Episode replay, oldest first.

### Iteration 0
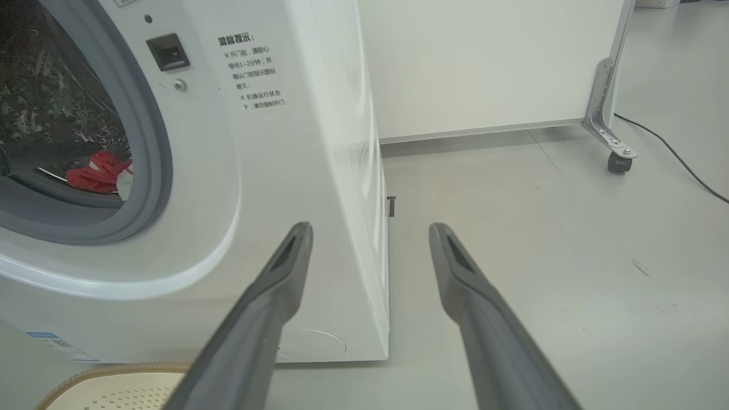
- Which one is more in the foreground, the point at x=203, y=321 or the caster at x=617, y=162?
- The point at x=203, y=321

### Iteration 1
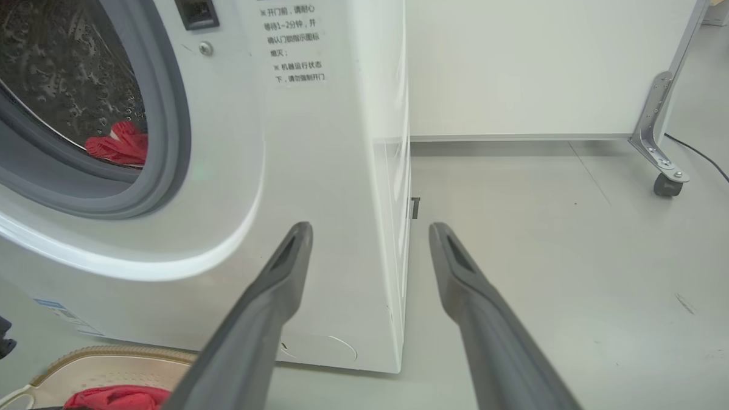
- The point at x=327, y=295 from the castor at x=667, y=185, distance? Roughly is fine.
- 753 mm
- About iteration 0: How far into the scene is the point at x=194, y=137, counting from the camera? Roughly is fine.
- 219 mm
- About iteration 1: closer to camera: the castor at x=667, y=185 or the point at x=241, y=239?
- The point at x=241, y=239
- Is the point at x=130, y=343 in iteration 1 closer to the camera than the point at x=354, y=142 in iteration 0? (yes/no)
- No
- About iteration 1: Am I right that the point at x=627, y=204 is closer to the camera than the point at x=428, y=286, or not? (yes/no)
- No
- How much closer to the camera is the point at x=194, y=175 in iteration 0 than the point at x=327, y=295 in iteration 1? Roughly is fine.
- 45 mm
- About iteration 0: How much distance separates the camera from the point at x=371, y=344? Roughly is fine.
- 385 mm
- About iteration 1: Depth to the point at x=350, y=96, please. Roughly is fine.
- 159 mm
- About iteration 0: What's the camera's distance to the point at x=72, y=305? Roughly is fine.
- 346 mm
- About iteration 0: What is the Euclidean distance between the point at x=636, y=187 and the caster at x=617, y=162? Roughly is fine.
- 67 mm
